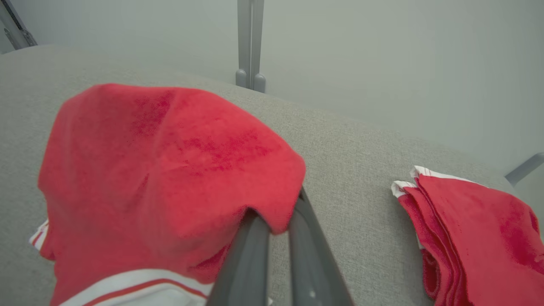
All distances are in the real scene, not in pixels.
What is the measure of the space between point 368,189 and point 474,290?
0.131m

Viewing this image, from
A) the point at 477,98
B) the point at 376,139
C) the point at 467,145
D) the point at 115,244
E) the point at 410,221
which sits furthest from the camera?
the point at 467,145

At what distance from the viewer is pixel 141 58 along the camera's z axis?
80.1cm

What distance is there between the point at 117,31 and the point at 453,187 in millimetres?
1059

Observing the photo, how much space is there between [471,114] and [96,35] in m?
1.348

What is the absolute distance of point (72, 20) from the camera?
2.541 ft

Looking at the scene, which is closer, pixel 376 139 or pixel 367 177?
pixel 367 177

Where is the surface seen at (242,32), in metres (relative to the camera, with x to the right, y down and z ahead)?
(-0.086, -0.371, 0.641)

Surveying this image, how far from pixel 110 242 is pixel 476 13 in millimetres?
759

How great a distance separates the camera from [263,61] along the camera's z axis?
684 mm

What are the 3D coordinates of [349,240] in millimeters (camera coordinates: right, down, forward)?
(81, 91, 214)

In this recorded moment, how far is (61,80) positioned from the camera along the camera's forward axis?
1.143 ft

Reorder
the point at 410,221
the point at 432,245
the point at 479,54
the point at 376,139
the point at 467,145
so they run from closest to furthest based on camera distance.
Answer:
the point at 432,245
the point at 410,221
the point at 376,139
the point at 479,54
the point at 467,145

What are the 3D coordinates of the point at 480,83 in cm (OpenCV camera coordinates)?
(56.7, -18.6, 53.8)

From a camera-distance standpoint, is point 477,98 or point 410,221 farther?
point 477,98

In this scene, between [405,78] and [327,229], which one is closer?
[327,229]

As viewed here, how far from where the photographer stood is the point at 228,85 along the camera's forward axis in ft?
1.347

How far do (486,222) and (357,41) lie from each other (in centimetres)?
52.3

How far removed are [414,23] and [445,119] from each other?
31.6 centimetres

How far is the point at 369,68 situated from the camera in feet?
1.973

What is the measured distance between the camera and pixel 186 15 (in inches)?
25.62

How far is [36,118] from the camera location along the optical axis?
0.279 metres

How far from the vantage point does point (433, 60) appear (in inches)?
21.14
